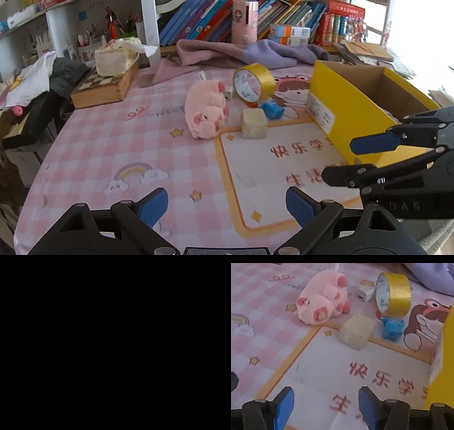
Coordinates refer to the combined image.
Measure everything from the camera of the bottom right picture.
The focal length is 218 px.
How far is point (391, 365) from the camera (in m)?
0.325
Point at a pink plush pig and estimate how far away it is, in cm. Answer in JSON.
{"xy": [323, 302], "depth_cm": 35.4}
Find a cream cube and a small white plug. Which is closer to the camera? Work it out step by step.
Cream cube: at (356, 332), depth ≈ 33.3 cm
Small white plug: at (365, 294), depth ≈ 43.2 cm
Comparison: 33.3 < 43.2
Closer: cream cube
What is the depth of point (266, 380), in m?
0.293
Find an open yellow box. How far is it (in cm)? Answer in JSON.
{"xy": [452, 358], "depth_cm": 22.8}
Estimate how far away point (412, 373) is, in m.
0.315
